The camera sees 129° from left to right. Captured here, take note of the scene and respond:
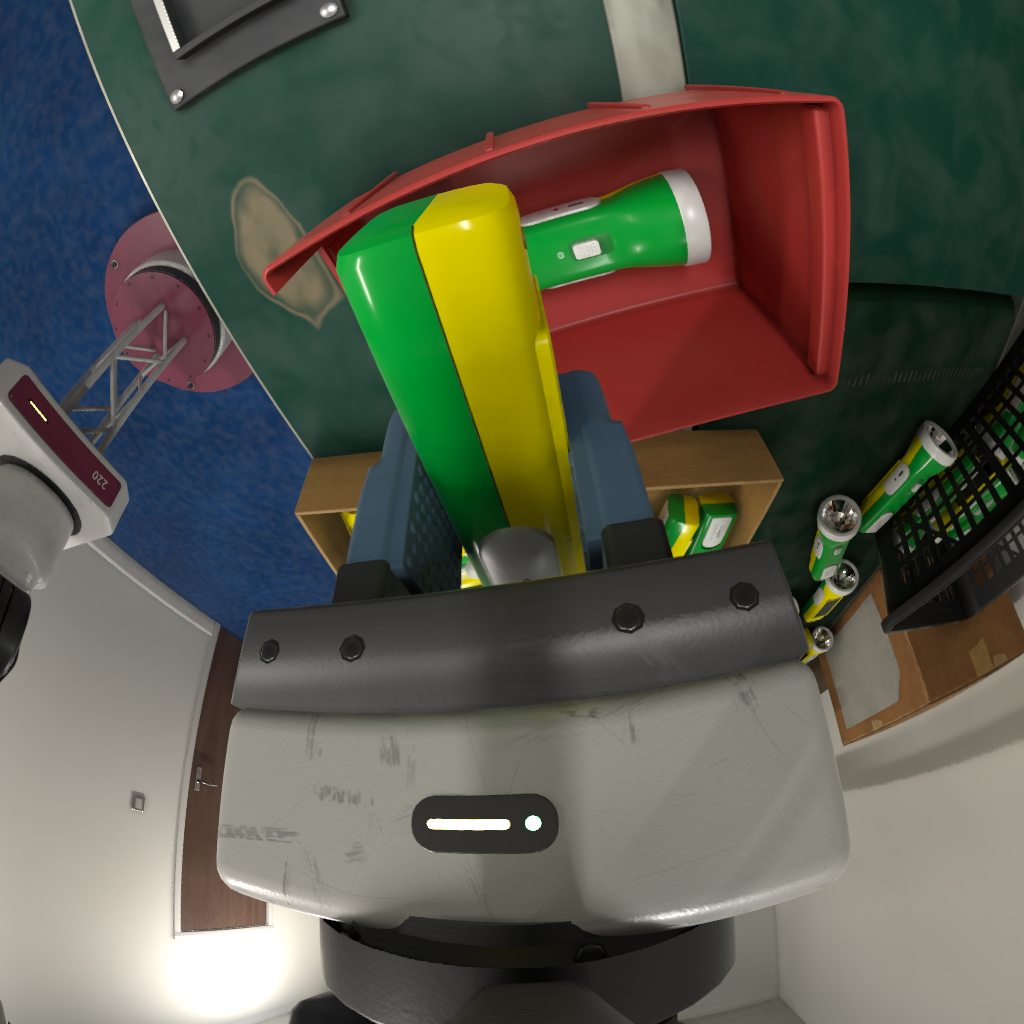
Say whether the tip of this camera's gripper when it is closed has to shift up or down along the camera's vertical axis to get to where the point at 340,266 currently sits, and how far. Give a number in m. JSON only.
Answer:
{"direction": "up", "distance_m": 0.019}

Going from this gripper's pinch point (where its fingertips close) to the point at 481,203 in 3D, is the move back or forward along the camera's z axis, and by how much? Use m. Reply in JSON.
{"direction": "back", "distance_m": 0.068}

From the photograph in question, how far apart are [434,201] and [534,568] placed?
9.3cm

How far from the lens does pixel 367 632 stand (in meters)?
0.069

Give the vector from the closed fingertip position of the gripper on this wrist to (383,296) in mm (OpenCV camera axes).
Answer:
(-19, -14, -63)

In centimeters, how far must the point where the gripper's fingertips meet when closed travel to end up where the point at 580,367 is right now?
15.9

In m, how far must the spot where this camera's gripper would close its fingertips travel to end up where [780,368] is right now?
0.180

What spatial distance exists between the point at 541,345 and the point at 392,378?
1.10 inches

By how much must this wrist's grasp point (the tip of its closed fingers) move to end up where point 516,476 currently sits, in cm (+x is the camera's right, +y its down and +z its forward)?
(0.3, 1.4, -3.1)

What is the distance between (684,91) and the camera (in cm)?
15.9

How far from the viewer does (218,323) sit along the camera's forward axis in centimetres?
85.2

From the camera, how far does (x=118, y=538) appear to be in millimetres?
1704

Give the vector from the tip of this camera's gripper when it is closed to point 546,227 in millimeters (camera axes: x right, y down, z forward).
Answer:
(20, -129, 78)

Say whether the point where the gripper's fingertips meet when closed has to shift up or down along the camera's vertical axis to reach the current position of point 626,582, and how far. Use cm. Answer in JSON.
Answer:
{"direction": "down", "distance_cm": 3.2}

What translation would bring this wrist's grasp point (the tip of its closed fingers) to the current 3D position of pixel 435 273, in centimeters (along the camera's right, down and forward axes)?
(-1.0, -1.6, -6.6)

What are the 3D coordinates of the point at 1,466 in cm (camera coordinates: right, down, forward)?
(-81.9, -7.3, 38.8)

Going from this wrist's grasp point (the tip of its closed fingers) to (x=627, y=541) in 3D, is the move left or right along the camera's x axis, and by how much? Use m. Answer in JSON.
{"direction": "right", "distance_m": 0.022}

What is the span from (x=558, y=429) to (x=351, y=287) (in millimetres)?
49

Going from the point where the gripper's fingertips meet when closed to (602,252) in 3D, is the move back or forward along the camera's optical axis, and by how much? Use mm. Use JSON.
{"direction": "forward", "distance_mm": 86}

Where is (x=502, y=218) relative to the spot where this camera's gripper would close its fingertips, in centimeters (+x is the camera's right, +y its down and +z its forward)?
(0.1, -2.4, -7.0)
